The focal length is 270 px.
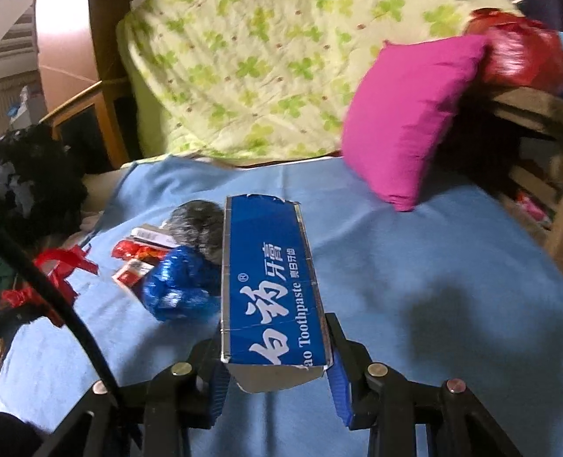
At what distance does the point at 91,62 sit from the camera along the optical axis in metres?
0.727

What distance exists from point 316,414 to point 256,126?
87.7 centimetres

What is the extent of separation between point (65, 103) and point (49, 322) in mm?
991

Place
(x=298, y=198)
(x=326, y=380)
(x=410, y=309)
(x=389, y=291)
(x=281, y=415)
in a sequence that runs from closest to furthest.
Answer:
(x=281, y=415), (x=326, y=380), (x=410, y=309), (x=389, y=291), (x=298, y=198)

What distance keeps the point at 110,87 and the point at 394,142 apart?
106.0cm

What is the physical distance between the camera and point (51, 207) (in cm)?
54.8

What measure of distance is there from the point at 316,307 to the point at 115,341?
1.018 feet

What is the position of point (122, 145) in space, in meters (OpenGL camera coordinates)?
(-0.658, 0.358, -0.951)

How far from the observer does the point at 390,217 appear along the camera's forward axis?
428mm

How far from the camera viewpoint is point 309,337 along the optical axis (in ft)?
0.311

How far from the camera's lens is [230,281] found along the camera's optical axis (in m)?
0.110

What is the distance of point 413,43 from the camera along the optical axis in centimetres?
51.3

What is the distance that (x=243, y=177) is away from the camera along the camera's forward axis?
72.1 centimetres

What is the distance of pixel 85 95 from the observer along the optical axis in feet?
2.570

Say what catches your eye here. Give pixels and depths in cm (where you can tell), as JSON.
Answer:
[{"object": "black crumpled bag", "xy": [194, 227], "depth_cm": 33.8}, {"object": "blue toothpaste box", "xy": [271, 284], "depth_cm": 11.1}, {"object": "green-patterned quilt", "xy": [271, 47], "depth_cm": 86.0}, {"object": "magenta pillow", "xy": [408, 113], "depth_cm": 40.5}, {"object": "black cable", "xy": [51, 302]}, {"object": "blue foil ball", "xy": [179, 284], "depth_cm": 29.5}]

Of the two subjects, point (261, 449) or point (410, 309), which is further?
point (410, 309)

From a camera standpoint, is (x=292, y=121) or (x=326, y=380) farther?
(x=292, y=121)

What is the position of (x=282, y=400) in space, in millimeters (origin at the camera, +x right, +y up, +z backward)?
(2, -148, -200)
